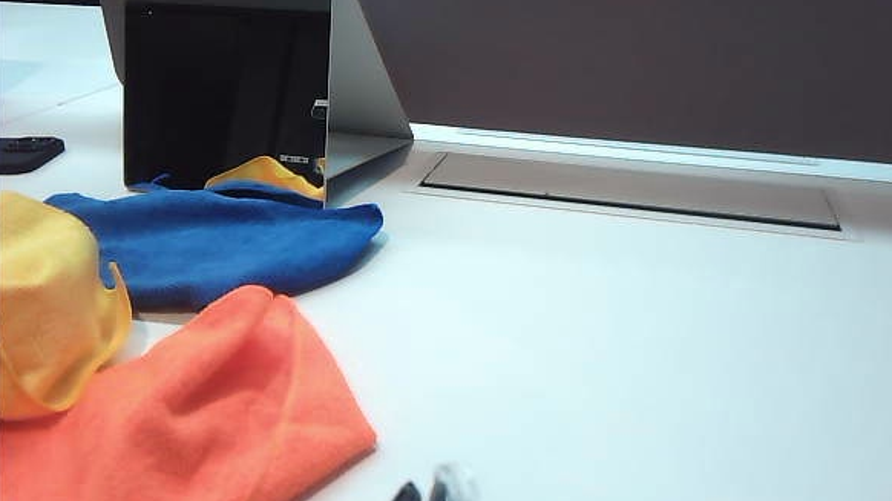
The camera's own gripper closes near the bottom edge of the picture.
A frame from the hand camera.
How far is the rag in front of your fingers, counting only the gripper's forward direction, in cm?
Around 21.5 cm forward.
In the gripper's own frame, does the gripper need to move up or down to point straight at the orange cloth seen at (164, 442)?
It's down in the gripper's frame.
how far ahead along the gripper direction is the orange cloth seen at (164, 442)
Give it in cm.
14.0 cm.
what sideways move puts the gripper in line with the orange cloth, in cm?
That's 13.3 cm left.
